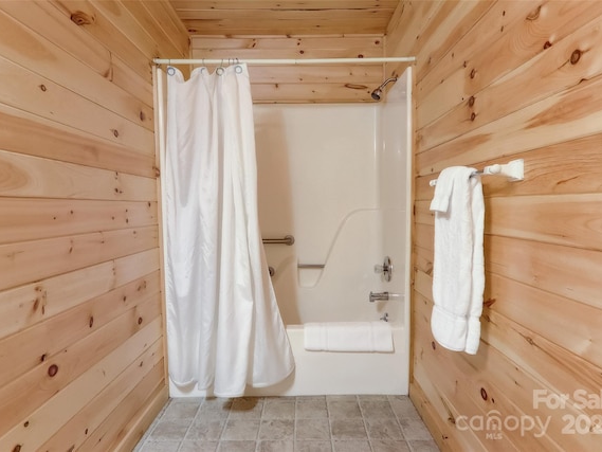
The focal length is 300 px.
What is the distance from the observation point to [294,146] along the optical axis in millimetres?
2217

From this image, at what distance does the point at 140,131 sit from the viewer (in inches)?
55.5

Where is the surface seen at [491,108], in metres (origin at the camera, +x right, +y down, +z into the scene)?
(0.60, -0.37, 0.94)

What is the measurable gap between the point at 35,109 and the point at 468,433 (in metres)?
1.75

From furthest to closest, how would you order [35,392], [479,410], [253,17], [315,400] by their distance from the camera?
[253,17] → [315,400] → [479,410] → [35,392]

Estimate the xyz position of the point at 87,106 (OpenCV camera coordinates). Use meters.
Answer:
(-0.74, -0.42, 1.05)

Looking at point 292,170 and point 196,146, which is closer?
point 196,146

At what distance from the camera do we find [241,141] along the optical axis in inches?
56.7

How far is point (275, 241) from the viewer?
85.7 inches

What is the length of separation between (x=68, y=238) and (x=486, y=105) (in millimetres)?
1402

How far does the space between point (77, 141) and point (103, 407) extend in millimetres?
960

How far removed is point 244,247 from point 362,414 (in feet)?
3.31

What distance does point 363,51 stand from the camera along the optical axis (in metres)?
2.18

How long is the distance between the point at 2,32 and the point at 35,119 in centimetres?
20

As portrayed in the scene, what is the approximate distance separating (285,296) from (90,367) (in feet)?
4.21

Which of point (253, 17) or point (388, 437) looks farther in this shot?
point (253, 17)

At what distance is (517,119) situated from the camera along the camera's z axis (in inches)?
32.5

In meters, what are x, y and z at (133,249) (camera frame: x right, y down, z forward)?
(-0.74, 0.10, 1.33)

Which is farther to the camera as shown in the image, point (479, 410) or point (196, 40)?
point (196, 40)

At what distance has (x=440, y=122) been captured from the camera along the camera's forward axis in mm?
1294

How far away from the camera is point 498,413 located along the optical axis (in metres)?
0.93

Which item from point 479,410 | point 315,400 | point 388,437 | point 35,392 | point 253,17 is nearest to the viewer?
point 35,392

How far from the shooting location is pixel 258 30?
2.10 metres
